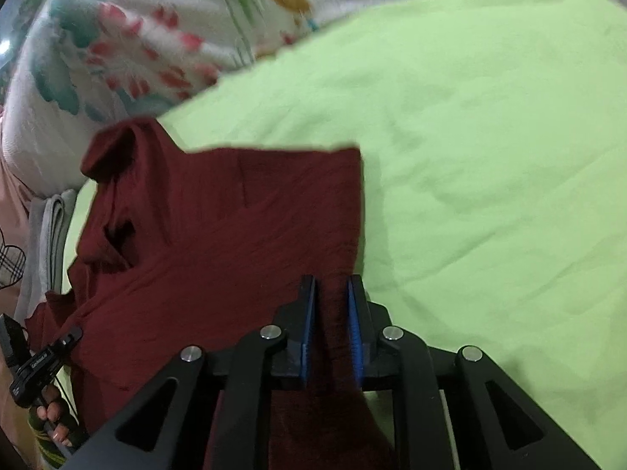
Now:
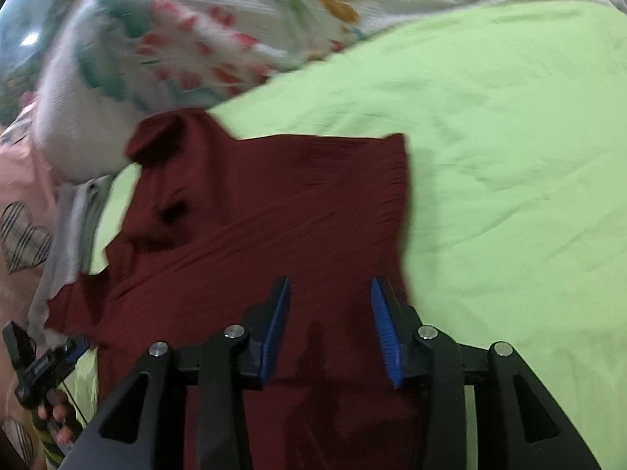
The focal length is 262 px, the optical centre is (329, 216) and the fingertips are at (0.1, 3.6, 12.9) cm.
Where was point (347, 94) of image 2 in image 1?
[292, 94]
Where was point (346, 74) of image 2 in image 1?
[295, 71]
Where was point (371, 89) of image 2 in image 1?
[320, 87]
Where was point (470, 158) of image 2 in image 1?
[429, 168]
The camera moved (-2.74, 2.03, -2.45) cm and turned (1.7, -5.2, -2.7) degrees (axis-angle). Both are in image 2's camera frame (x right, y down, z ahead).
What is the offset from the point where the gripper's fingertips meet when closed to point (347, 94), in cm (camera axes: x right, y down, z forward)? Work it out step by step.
Match in image 1: (292, 94)
Lens distortion: too large to triangulate
Depth by eye: about 24.7 cm
Right of the camera: about 1.8 cm
Down from the camera: about -12.5 cm
Offset = (right, down, depth) - fingertips = (1.8, -12.5, 24.7) - (0.1, 3.6, 12.9) = (1.7, -16.1, 11.8) cm
Between the fingers? no
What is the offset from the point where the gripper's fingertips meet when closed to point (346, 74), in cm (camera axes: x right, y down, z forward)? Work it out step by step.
Match in image 1: (295, 71)
Lens distortion: too large to triangulate
Depth by eye: about 27.2 cm
Right of the camera: about 2.0 cm
Down from the camera: about -16.5 cm
Offset = (right, down, depth) - fingertips = (2.0, -16.5, 27.2) - (0.1, 3.6, 12.9) = (1.9, -20.1, 14.3) cm
Between the fingers? no
